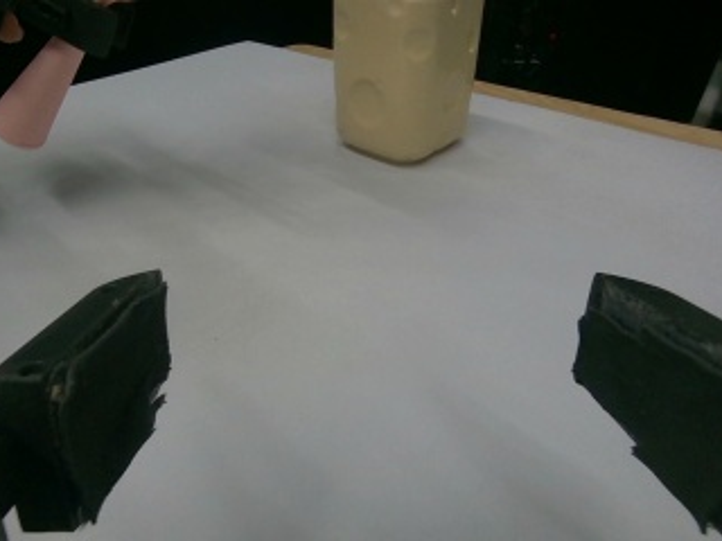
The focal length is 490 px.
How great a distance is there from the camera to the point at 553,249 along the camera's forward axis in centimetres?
27.9

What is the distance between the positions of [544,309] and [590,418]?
61 millimetres

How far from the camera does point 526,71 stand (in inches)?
69.96

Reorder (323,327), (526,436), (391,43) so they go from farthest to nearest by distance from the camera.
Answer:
1. (391,43)
2. (323,327)
3. (526,436)

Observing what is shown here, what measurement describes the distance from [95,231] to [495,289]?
0.24 metres

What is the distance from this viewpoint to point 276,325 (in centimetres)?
22.8

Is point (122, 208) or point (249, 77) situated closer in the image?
point (122, 208)

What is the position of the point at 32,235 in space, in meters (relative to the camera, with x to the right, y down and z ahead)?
(-0.204, -0.022, 0.288)

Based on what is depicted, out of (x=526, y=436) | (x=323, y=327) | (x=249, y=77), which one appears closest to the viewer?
(x=526, y=436)

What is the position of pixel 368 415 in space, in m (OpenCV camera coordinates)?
(0.003, 0.056, 0.189)

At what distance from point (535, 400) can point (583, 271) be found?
0.309 ft

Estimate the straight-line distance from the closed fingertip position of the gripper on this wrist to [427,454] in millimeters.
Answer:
91

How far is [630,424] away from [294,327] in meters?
0.16

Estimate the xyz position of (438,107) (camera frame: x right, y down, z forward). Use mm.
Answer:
(52, -111, 338)

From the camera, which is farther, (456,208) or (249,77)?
(249,77)

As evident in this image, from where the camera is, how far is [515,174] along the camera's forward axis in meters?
0.35

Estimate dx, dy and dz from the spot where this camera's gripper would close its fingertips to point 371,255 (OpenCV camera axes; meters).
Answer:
(0.005, -0.014, 0.160)

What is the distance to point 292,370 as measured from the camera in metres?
0.21

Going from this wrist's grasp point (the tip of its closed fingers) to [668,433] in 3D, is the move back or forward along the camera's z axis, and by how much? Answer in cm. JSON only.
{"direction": "back", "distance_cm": 3.7}

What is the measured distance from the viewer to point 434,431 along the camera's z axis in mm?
185

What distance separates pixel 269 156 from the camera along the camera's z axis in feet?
1.22

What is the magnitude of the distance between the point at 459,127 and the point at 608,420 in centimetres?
24.4

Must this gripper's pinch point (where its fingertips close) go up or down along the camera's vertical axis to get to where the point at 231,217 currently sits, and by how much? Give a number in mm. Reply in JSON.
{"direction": "up", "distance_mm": 40}

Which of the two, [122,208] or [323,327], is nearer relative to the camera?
[323,327]

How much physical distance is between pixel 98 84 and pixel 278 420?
19.89 inches

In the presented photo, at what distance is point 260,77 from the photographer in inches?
21.14

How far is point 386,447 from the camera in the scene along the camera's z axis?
0.18m
